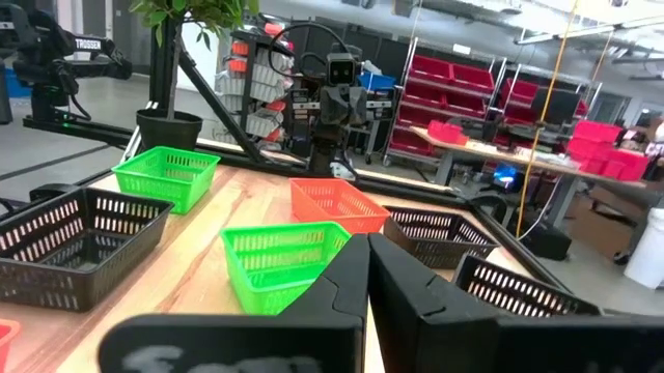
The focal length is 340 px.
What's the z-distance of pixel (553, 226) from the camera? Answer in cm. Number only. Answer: 282.0
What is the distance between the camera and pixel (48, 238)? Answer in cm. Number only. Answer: 34.3
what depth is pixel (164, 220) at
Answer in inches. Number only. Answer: 15.3
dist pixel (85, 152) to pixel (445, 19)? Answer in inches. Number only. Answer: 156.4
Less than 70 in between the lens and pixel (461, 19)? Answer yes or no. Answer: no
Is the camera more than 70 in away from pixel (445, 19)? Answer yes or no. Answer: yes
